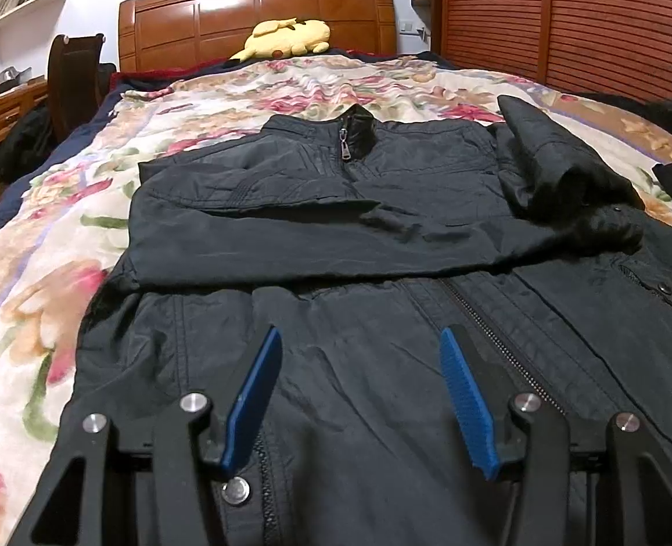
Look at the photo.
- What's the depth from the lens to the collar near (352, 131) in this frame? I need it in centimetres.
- 45.0 centimetres
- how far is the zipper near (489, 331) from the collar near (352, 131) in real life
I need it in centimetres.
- 34.9 centimetres
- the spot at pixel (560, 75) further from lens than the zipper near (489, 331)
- yes
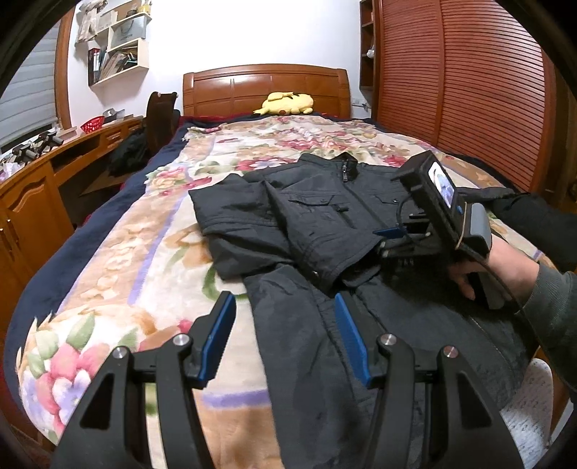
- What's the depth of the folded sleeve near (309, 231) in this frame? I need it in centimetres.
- 28.4 centimetres
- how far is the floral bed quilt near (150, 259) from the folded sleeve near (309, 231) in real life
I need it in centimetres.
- 26.2 centimetres
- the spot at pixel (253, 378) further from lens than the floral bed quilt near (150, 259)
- no
